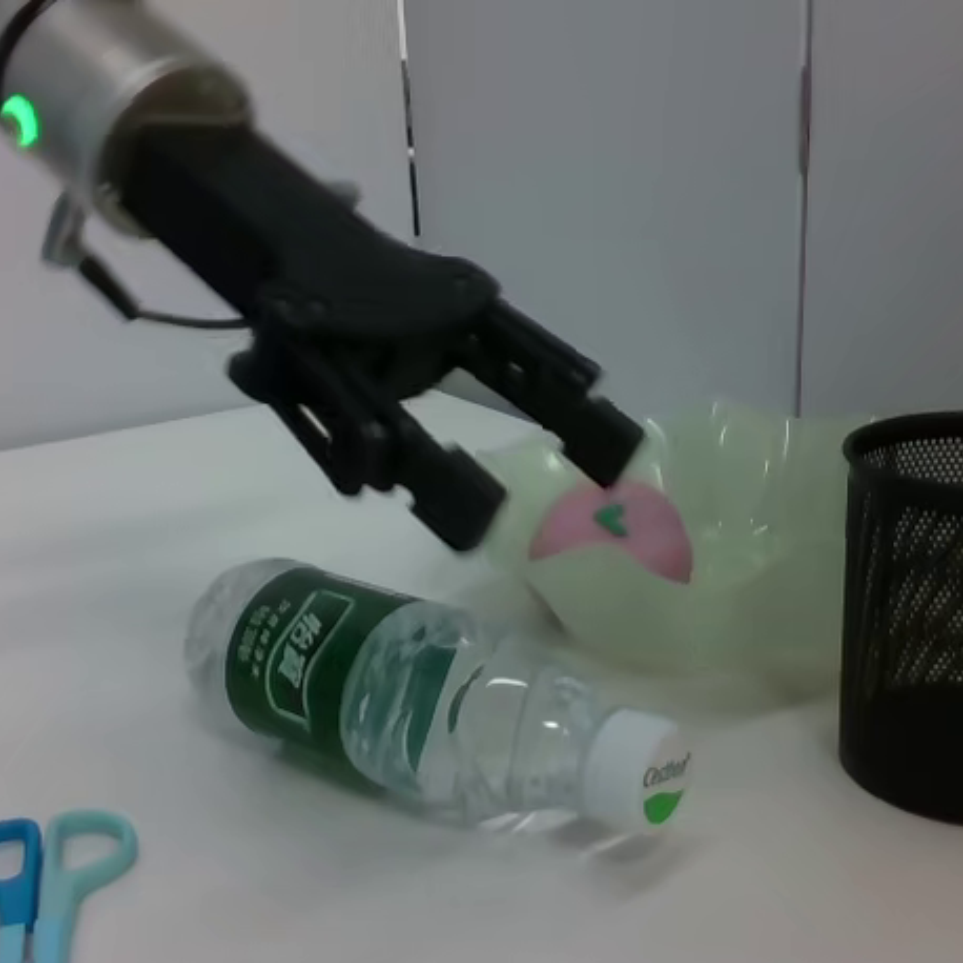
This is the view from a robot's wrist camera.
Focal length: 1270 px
- If you faced the camera, which of your ears, right or left, would be farther from the scissors?
A) right
B) left
- B
- Moving from the bottle at pixel [425, 703] to the scissors, does the horizontal pixel coordinate increase?
A) yes
B) no
- B
